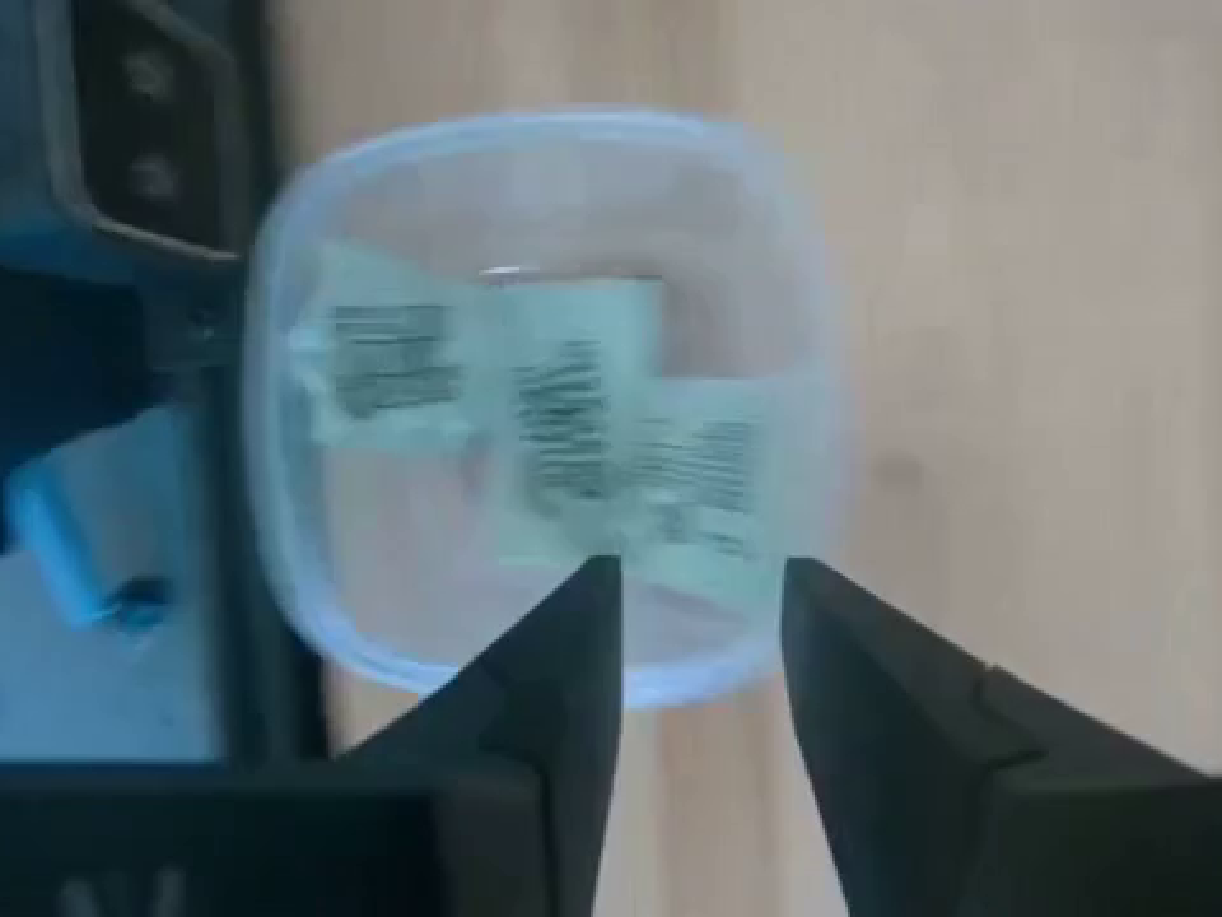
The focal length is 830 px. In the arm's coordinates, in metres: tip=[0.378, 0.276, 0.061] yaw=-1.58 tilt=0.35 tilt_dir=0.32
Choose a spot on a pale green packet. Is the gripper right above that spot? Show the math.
Pale green packet: at (385, 332)
Spot straight below the gripper: (709, 544)
Error right in the image ≈ -0.049 m
Error up in the image ≈ 0.038 m
Image right, in the arm's axes = (cos(yaw), sin(yaw)) = (cos(-1.58), sin(-1.58)) = (-0.009, -1.000)
Image up, in the arm's axes = (-sin(yaw), cos(yaw)) = (1.000, -0.009)
Move = error right × image right + error up × image up = -0.049 × (-0.009, -1.000) + 0.038 × (1.000, -0.009) = (0.038, 0.049) m
New position = tip + move = (0.378, 0.276) + (0.038, 0.049) = (0.416, 0.325) m
Distance to move = √(0.038² + 0.049²) = 0.062 m
Lined up (within 0.02 m)? 0.062 ≥ 0.02, so no
